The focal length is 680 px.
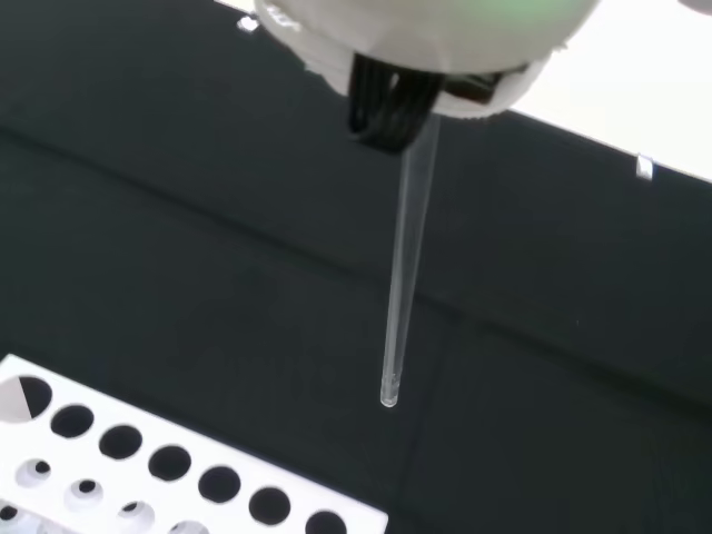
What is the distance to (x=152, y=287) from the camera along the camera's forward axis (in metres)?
0.555

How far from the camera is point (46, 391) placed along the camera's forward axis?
1.325ft

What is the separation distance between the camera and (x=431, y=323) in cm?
59.1

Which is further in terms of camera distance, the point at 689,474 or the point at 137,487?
the point at 689,474

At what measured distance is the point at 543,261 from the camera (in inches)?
26.47

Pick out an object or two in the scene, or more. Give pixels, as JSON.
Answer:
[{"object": "glass rod", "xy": [399, 300]}]

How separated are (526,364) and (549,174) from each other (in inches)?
11.04

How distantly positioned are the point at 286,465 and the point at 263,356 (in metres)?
0.091

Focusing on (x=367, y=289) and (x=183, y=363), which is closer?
(x=183, y=363)

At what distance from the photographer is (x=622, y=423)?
562 mm

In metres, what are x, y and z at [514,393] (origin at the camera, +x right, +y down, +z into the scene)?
(0.127, 0.103, 0.559)

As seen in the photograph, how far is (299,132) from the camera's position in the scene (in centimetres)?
73.0

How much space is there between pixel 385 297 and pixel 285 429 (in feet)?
0.519

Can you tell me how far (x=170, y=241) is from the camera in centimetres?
59.1

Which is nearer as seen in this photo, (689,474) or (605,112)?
(689,474)

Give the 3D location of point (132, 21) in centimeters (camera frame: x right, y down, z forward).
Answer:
(-26.5, -28.9, 80.4)

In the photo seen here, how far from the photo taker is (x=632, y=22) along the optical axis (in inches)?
32.98

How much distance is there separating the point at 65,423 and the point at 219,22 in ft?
1.848
